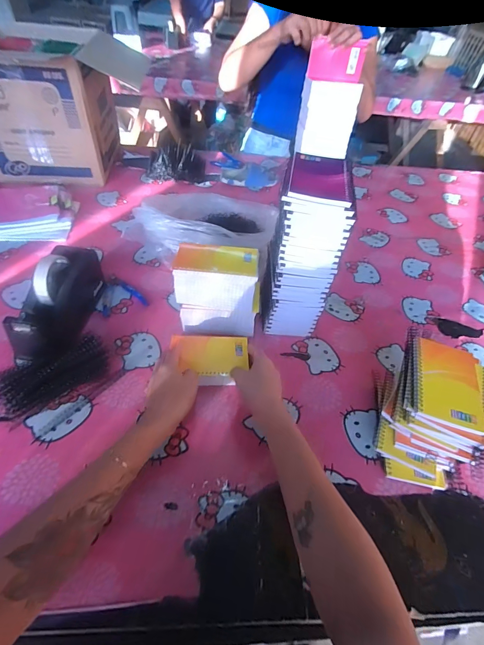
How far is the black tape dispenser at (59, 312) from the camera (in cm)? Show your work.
Endpoints: (88, 248), (20, 365)
Real span ≈ 22.7 cm
Span in pixels = √((88 − 20)² + (365 − 248)²) = 135 px
Focal length ≈ 330 px
Depth = focal length × real span ÷ span in pixels = 330 × 22.7 ÷ 135 = 55.5 cm
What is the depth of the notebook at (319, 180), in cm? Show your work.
Endpoints: (288, 176), (353, 184)
Real span ≈ 9.1 cm
Span in pixels = √((353 − 288)² + (184 − 176)²) = 65 px
Depth = focal length × real span ÷ span in pixels = 330 × 9.1 ÷ 65 = 46.2 cm
